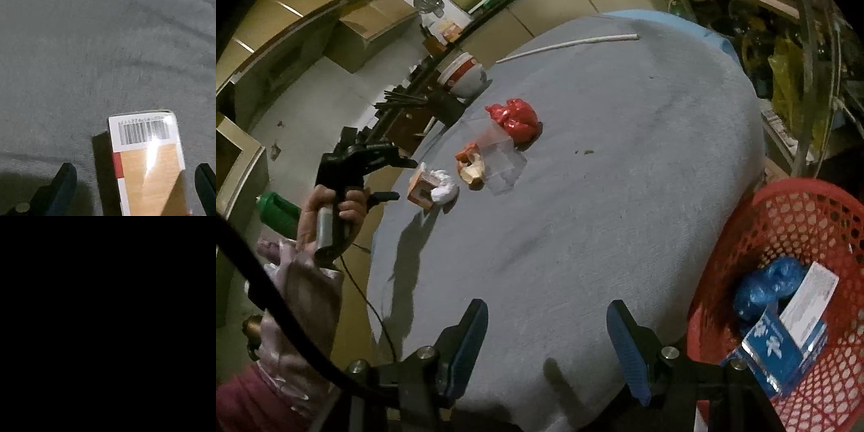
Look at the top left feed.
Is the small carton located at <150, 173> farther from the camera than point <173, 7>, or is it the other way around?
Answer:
Point <173, 7>.
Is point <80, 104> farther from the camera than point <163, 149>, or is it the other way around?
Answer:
Point <80, 104>.
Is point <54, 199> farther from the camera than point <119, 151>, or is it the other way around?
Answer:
Point <119, 151>.
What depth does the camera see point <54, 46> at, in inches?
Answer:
Roughly 7.8 in.
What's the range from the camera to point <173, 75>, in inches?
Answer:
Roughly 7.6 in.
